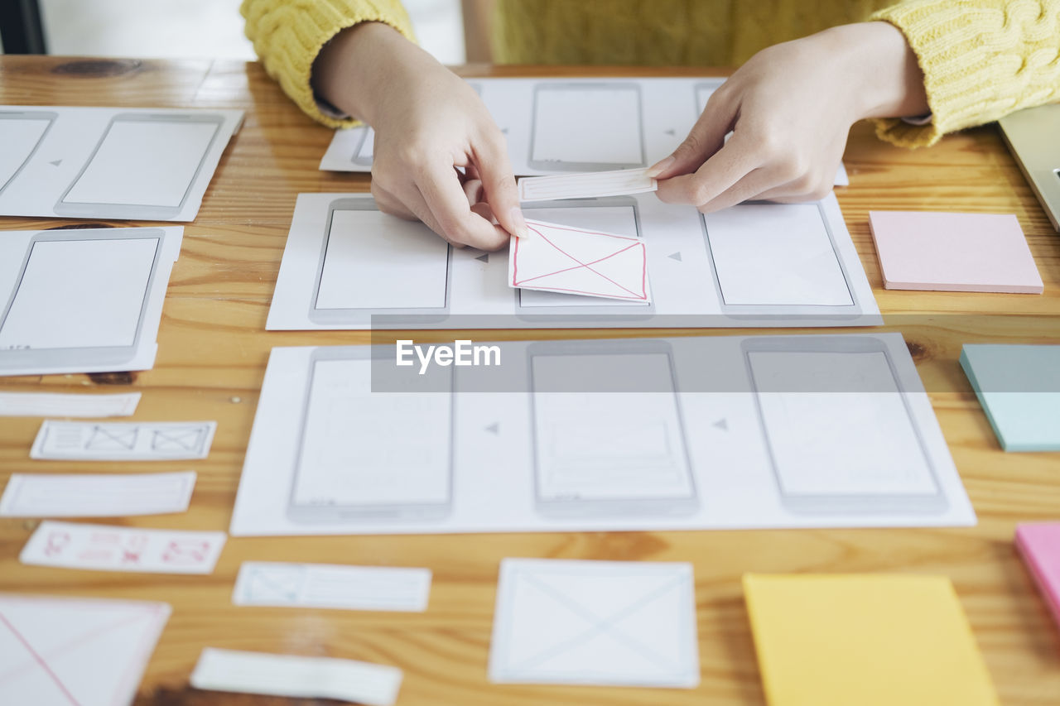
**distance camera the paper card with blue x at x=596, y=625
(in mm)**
392 mm.

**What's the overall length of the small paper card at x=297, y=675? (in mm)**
71 mm.

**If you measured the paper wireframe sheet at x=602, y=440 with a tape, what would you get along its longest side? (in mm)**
283 mm.

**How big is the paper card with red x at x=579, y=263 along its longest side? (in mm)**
66 mm.

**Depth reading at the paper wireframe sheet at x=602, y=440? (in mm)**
442 mm.

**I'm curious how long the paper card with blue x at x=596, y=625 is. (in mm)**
73 mm.

